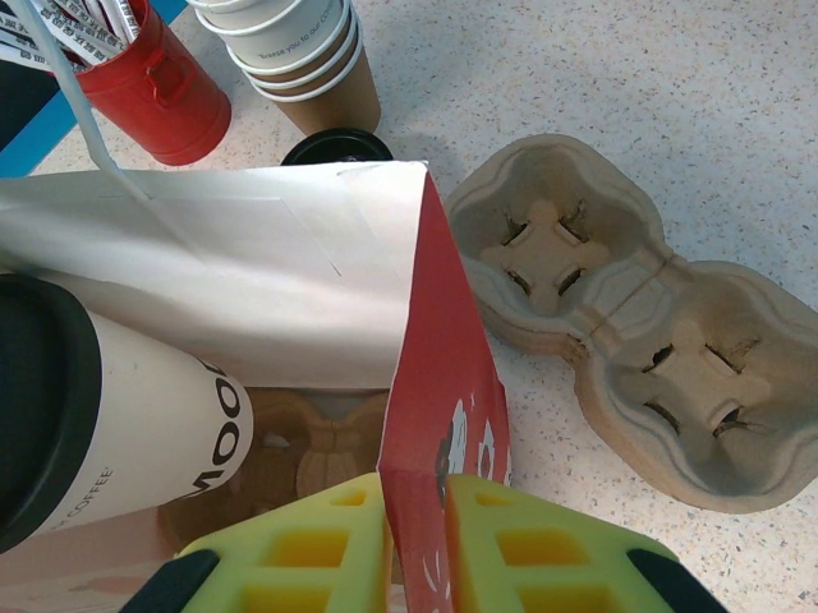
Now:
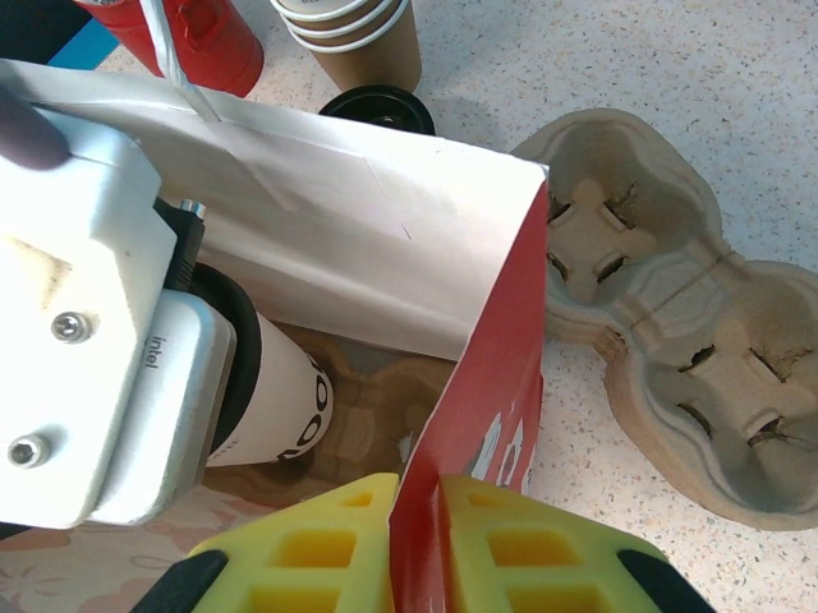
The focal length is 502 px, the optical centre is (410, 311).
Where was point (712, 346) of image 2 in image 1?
[670, 346]
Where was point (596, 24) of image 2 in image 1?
[539, 59]
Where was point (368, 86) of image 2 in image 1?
[330, 129]
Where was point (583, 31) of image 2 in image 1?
[528, 65]
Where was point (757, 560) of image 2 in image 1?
[738, 549]
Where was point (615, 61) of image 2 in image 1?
[559, 91]
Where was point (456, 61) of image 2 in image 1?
[413, 101]
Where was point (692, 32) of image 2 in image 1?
[626, 60]
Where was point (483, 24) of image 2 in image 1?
[435, 66]
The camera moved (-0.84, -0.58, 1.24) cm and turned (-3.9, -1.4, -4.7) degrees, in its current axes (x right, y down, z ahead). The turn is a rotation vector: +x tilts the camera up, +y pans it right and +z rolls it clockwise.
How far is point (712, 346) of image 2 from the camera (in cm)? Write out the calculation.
Same point in image 1: (670, 346)
Lens distortion: small
With the camera's turn undone = (670, 346) rotated by (3.9, 1.4, 4.7) degrees = (682, 334)
Shift in x = 682 − 712 = -30 px
Pixels from centre = 682 − 410 = 272 px
Depth = (focal length × move right − pixels from centre × move ahead) ÷ shift = (502 × (-0.84) − 272 × 1.24) ÷ (-30) = (-421.68 − 337.28) ÷ (-30) = -758.96 ÷ (-30) = 25.3 cm
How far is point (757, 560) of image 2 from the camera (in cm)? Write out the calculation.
Same point in image 1: (738, 549)
Lens distortion: small
With the camera's turn undone = (738, 549) rotated by (3.9, 1.4, 4.7) degrees = (726, 538)
Shift in x = 726 − 757 = -31 px
Pixels from centre = 726 − 410 = 316 px
Depth = (focal length × move right − pixels from centre × move ahead) ÷ shift = (502 × (-0.84) − 316 × 1.24) ÷ (-31) = (-421.68 − 391.84) ÷ (-31) = -813.52 ÷ (-31) = 26.2 cm
